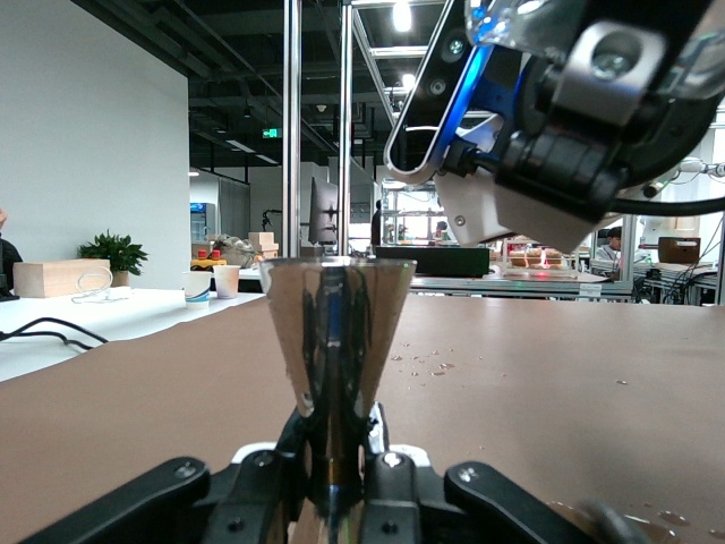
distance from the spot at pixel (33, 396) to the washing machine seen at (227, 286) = washing machine not visible
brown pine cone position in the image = no brown pine cone visible
camera range to the cone = 10.5 cm
